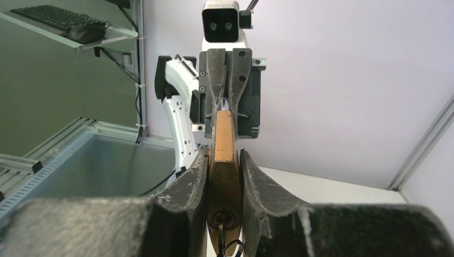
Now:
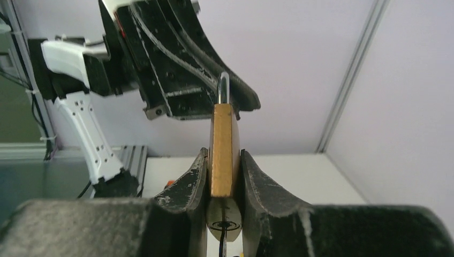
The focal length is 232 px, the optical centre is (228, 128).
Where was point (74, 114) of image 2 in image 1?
[174, 111]
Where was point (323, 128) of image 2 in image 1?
[401, 165]
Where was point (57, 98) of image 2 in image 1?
[165, 97]
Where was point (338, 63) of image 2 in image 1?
[434, 99]
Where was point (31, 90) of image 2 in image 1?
[139, 84]
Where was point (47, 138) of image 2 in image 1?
[141, 125]
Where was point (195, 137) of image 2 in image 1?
[261, 148]
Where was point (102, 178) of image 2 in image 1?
[184, 167]
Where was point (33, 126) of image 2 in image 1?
[131, 112]
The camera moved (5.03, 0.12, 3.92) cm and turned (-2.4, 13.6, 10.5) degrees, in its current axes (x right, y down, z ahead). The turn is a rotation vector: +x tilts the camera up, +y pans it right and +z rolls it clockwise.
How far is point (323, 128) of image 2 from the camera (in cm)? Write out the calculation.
In image 1: (401, 165)
Lens distortion: small
With the camera's turn undone = (401, 165) rotated by (2.4, -13.6, -10.5) degrees = (329, 128)
Shift in x = 329 - 323 = 6 px, too small to triangulate
Estimated depth: about 96.6 cm
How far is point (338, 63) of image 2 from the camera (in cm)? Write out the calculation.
In image 1: (434, 99)
Lens distortion: small
With the camera's turn undone = (434, 99) rotated by (2.4, -13.6, -10.5) degrees = (345, 67)
Shift in x = 345 - 338 = 7 px, too small to triangulate
Estimated depth: about 82.1 cm
